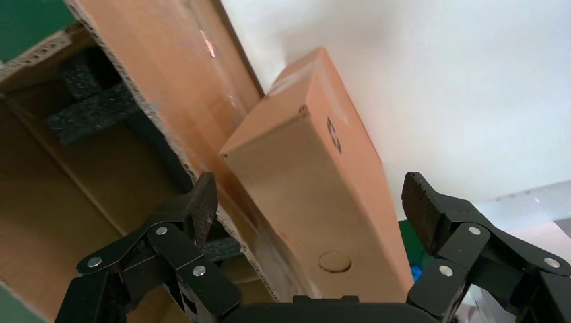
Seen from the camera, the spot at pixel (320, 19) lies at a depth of 33.0 cm.
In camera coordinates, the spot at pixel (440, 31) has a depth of 32.5 cm.
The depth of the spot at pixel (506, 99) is 36.0 cm.
